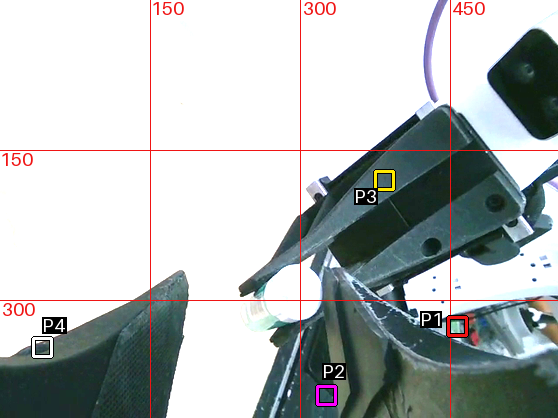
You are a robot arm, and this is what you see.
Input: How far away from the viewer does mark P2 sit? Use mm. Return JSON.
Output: {"answer_mm": 527}
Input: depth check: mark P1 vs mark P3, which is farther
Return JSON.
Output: {"answer": "mark P1"}
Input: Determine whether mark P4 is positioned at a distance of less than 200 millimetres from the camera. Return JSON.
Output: {"answer": true}
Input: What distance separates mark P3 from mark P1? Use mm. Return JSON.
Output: {"answer_mm": 1006}
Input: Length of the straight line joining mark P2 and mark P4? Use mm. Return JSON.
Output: {"answer_mm": 526}
